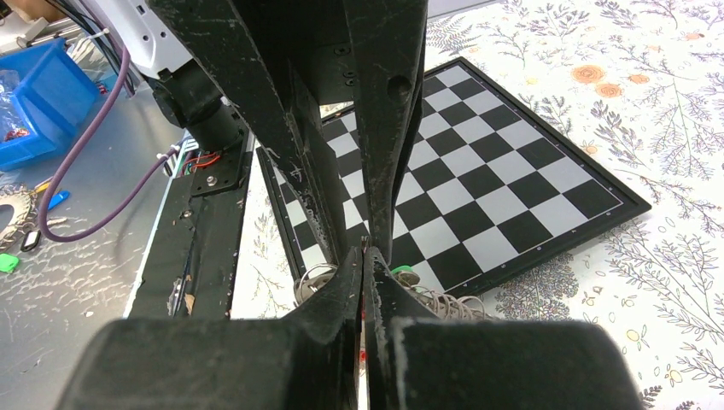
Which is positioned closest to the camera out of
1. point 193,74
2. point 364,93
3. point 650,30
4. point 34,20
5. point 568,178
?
point 364,93

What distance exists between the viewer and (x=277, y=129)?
0.123 meters

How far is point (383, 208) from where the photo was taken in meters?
0.140

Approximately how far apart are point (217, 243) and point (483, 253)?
0.994ft

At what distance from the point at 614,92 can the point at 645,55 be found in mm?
85

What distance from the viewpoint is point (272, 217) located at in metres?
0.445

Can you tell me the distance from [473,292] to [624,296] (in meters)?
0.122

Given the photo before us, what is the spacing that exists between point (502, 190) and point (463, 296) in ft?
0.393

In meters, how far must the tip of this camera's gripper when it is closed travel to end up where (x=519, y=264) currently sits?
0.215

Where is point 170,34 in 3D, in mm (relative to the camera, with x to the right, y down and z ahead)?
(-214, -191, 401)

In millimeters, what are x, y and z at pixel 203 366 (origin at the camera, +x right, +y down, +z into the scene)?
(-14, 13, 31)

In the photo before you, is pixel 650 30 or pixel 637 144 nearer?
pixel 637 144

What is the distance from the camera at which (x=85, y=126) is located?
703 mm

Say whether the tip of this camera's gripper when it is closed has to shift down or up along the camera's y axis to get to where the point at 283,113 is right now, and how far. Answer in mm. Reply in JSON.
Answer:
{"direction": "up", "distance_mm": 49}

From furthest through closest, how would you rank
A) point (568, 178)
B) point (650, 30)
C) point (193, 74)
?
point (650, 30) → point (193, 74) → point (568, 178)

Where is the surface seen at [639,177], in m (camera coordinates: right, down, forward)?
(0.271, -0.032, 0.362)

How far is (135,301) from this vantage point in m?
0.414

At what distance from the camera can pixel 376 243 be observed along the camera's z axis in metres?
0.151

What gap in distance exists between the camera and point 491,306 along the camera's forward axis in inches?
12.63

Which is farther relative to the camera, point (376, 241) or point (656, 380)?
point (656, 380)

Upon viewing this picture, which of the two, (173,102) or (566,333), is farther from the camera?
(173,102)

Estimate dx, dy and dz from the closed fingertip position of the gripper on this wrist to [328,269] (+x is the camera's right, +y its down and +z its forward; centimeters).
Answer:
(-3.5, 4.0, 20.9)

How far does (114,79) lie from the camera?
770 mm

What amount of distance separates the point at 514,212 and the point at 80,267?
20.74 inches

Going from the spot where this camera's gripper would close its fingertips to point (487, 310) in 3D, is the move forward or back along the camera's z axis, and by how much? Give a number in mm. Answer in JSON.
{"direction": "forward", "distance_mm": 169}

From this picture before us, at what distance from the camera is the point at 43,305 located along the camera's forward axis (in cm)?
44.5

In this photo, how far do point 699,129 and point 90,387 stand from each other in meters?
0.518
